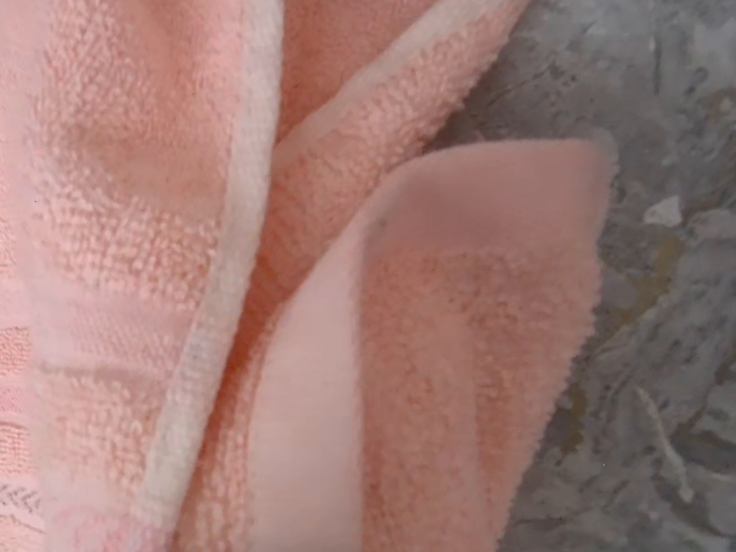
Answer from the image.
Depth to the spot at pixel 594,35, please. Give it in m. Number only.
=> 0.161
Depth to the spot at pixel 356,17, please. Give it in m. Number only.
=> 0.155
Depth to the spot at pixel 450,5, please. Give it in m. Number only.
=> 0.153
